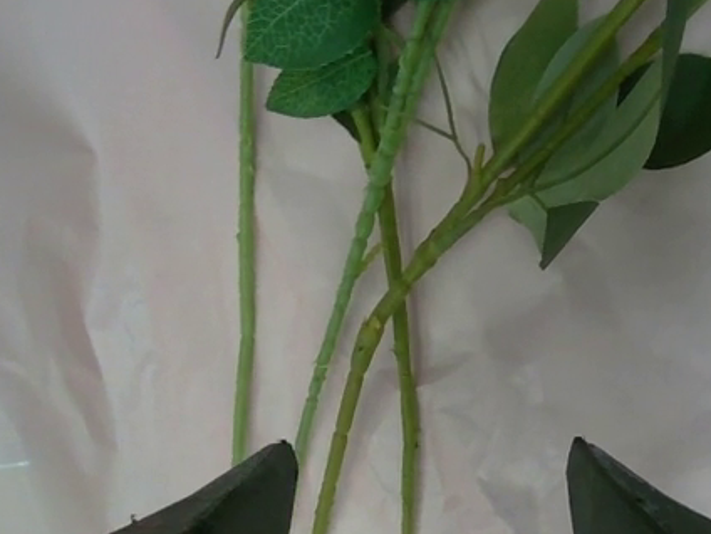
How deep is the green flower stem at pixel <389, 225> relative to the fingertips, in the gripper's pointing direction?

approx. 9.2 cm

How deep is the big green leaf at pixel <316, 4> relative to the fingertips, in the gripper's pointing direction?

approx. 10.1 cm

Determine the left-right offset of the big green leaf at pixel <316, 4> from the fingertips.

3.0 cm to the left

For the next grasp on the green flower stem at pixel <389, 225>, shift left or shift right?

left

